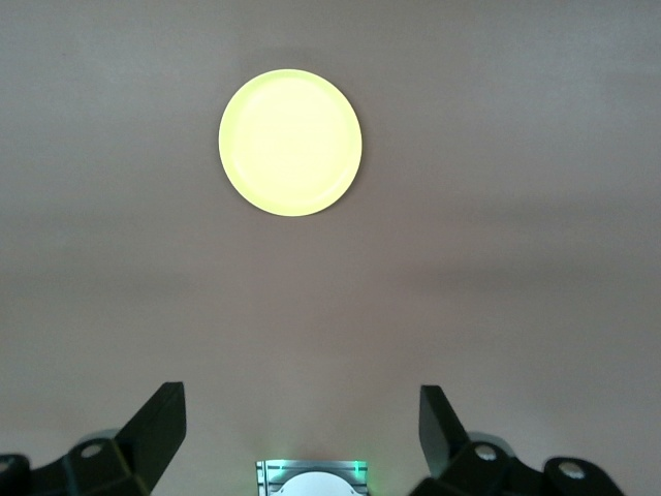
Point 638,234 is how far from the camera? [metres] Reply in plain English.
0.561 meters.
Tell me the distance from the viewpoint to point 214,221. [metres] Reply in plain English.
It's about 0.565 meters away.
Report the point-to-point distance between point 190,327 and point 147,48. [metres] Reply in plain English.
0.391 meters
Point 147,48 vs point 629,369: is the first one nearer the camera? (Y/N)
Y
